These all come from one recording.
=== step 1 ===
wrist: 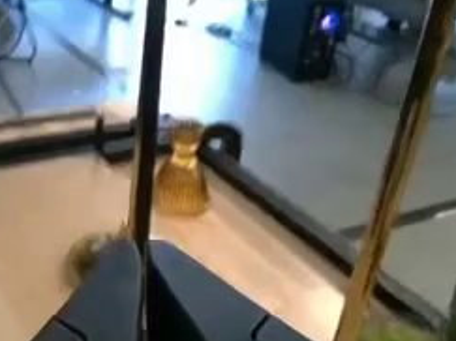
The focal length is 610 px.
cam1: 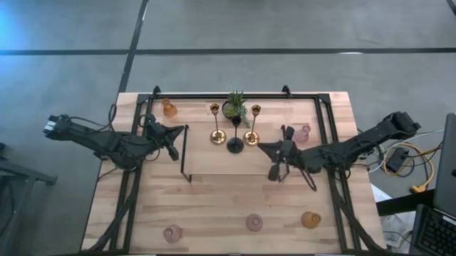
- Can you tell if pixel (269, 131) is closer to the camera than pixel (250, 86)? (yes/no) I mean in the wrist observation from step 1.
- yes
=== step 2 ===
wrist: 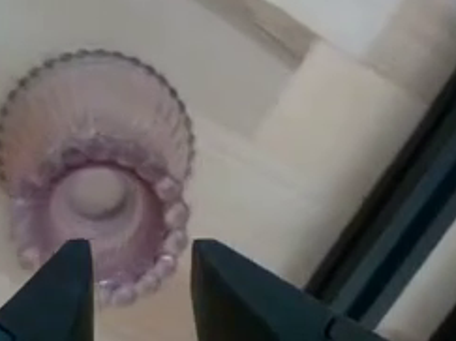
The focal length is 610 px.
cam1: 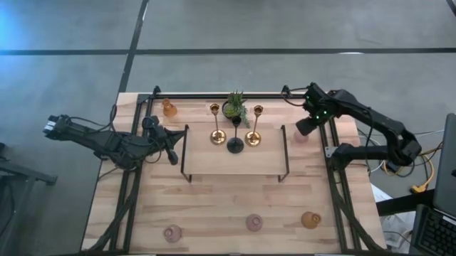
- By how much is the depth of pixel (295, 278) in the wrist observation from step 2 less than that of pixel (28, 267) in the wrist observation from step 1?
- 0.07 m
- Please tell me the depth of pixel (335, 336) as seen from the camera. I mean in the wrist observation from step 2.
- 0.07 m
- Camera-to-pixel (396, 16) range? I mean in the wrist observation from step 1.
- 3.37 m
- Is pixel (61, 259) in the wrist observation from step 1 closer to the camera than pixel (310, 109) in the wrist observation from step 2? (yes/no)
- no
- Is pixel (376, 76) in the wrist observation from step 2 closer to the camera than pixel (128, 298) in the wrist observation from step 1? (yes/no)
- no
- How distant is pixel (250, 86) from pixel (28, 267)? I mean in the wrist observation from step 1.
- 3.34 m
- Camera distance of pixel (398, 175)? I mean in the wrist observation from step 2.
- 0.23 m
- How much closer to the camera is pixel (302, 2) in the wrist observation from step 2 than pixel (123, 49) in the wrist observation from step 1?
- 3.64 m
